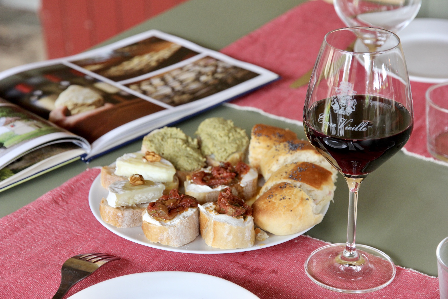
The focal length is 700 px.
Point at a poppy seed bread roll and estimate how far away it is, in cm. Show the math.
Position in the image: (305, 181)
Edge pixels: (272, 173), (335, 188)
Size in pixels = sqrt((335 - 272)^2 + (188 - 173)^2) = 65 px
Physical size ≈ 6.5 cm
Depth = focal length * physical size / size in pixels = 700 * 6.5 / 65 = 70.0 cm
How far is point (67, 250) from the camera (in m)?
0.685
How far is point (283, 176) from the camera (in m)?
0.707
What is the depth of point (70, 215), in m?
0.733
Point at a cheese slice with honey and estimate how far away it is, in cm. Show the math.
Position in the image: (144, 168)
Edge pixels: (115, 162), (174, 173)
Size in pixels = sqrt((174 - 115)^2 + (173 - 162)^2) = 60 px
Physical size ≈ 6.3 cm
Depth = focal length * physical size / size in pixels = 700 * 6.3 / 60 = 73.5 cm
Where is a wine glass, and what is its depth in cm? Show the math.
Position in the image: (357, 140)
Edge pixels: (348, 291), (362, 27)
Size in pixels = sqrt((362 - 348)^2 + (291 - 27)^2) = 264 px
Physical size ≈ 22.3 cm
Depth = focal length * physical size / size in pixels = 700 * 22.3 / 264 = 59.1 cm
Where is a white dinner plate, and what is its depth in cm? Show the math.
Position in the image: (185, 248)
Edge pixels: (92, 212), (311, 228)
Size in pixels = sqrt((311 - 92)^2 + (228 - 212)^2) = 220 px
Physical size ≈ 21.2 cm
Depth = focal length * physical size / size in pixels = 700 * 21.2 / 220 = 67.5 cm
